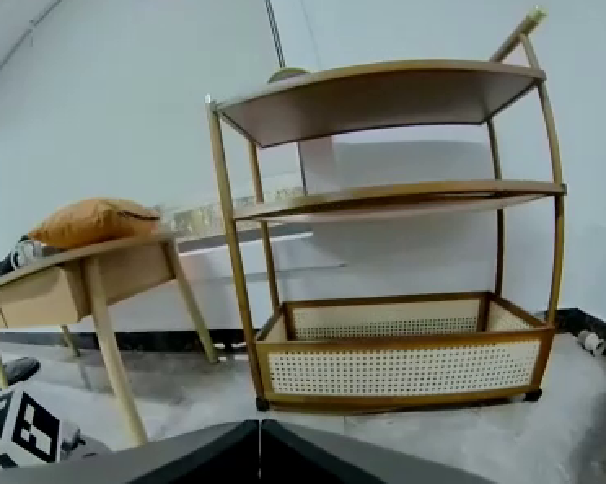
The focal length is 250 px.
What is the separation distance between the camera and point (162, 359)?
2.583ft

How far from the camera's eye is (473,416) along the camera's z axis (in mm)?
410

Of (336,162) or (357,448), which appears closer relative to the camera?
(357,448)

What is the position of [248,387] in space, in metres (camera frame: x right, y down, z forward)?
(-0.147, 0.402, 0.600)

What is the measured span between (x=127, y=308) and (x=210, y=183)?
622 millimetres

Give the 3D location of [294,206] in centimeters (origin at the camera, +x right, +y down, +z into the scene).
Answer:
(-1.5, -6.2, 43.8)

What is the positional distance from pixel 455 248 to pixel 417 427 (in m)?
0.51

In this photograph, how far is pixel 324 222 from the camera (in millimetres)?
737

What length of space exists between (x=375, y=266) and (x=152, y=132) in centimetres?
105.9

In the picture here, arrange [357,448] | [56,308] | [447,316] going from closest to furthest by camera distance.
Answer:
[357,448] < [56,308] < [447,316]

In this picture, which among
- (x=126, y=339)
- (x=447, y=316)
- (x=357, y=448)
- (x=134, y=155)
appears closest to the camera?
(x=357, y=448)

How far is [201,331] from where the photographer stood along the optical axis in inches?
28.88

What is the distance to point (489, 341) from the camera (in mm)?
405

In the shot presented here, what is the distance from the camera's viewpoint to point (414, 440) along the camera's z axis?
373 millimetres

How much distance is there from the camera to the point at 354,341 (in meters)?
0.45

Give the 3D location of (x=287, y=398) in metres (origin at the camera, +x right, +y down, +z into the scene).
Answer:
(-0.026, 0.341, 0.473)

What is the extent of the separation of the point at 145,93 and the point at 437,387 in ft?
4.86

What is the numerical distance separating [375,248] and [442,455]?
541mm

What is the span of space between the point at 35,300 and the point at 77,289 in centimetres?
14.3

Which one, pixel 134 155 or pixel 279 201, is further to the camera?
pixel 134 155

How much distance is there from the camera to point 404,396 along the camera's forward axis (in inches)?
17.12

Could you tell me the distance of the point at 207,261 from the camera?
0.78m

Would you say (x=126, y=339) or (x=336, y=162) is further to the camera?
(x=126, y=339)
